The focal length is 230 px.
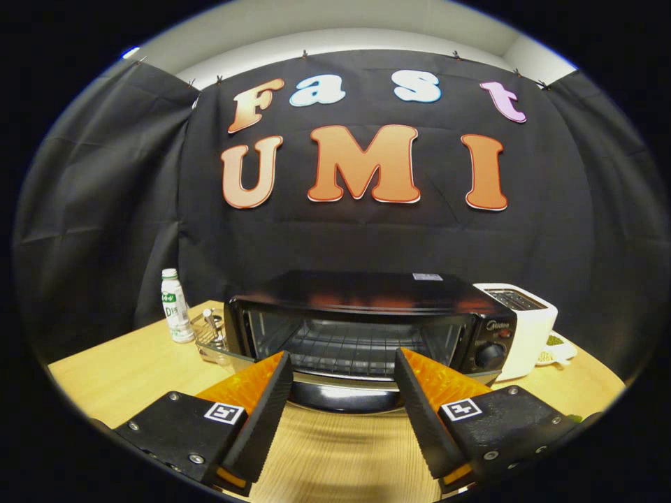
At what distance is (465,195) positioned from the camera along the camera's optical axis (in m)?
0.57

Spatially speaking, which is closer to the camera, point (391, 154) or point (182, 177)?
point (391, 154)

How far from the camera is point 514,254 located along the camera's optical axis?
54.7 cm

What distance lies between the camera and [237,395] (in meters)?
0.08

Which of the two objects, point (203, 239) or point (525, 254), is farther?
point (203, 239)

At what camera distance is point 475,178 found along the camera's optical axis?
0.56 m

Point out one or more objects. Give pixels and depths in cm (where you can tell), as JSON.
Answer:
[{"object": "small white dish", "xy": [557, 349]}, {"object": "white pop-up toaster", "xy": [529, 324], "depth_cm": 21.9}, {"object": "toaster oven", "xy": [368, 324]}, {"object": "white plastic bottle", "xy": [174, 305], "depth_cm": 37.4}]

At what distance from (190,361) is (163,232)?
2.245 ft

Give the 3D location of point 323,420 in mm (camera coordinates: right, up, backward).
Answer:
(-18, -245, -214)

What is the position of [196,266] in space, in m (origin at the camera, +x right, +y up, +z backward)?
(-0.565, -0.064, -0.809)

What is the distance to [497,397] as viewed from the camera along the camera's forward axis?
0.185 ft

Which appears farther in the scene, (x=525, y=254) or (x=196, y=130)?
(x=196, y=130)

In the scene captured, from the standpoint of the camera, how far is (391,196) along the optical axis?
2.036 ft

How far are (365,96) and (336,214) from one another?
500 mm

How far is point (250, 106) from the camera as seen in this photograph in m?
0.70

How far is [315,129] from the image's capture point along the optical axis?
0.65 metres

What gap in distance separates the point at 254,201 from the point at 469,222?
68.0cm

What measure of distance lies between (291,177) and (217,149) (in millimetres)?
392
